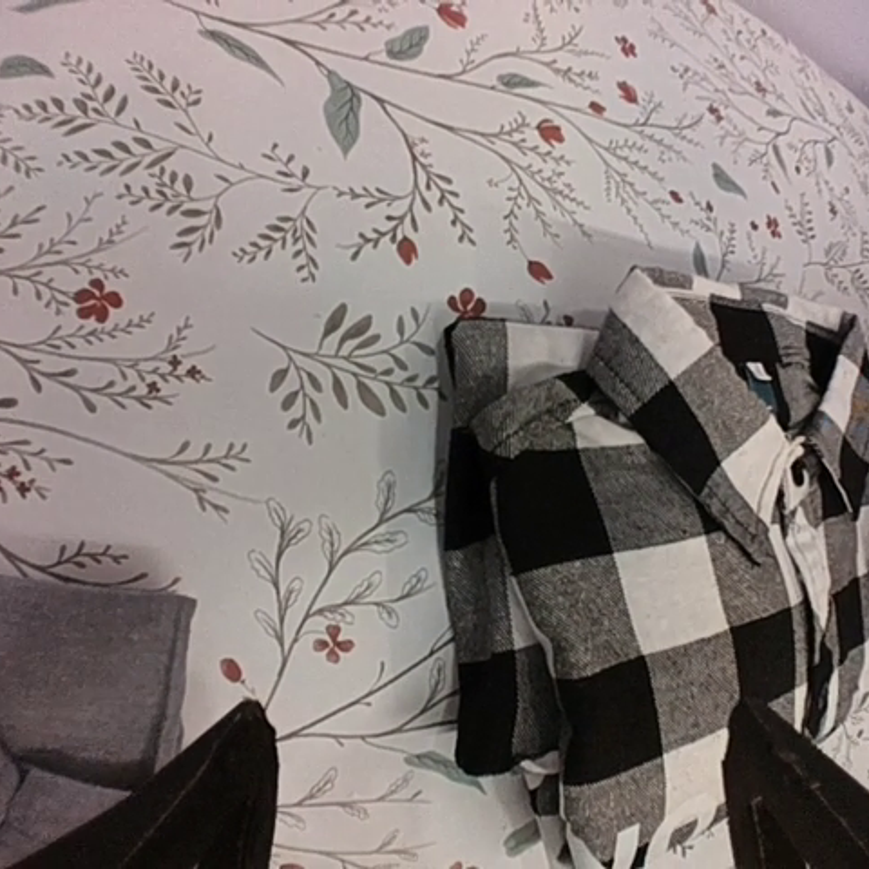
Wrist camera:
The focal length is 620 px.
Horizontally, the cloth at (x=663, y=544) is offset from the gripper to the right.
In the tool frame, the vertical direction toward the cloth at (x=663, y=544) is down.
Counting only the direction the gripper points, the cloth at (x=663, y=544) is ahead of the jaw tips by 0.10 m.
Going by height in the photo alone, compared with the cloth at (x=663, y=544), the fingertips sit lower.
